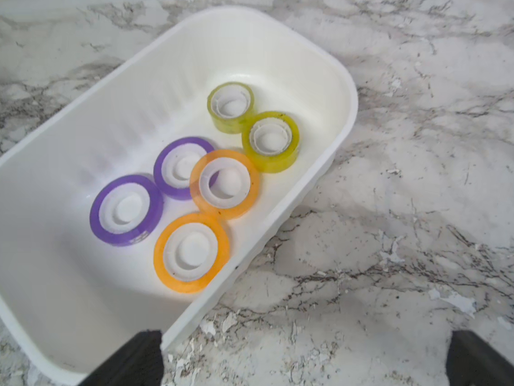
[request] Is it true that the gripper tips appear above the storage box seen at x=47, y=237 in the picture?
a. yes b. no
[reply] b
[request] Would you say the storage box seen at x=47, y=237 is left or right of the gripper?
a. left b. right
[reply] a
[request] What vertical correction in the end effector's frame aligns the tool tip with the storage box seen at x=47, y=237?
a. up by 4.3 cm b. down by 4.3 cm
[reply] b
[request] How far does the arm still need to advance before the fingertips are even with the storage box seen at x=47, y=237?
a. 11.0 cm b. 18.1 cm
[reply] a
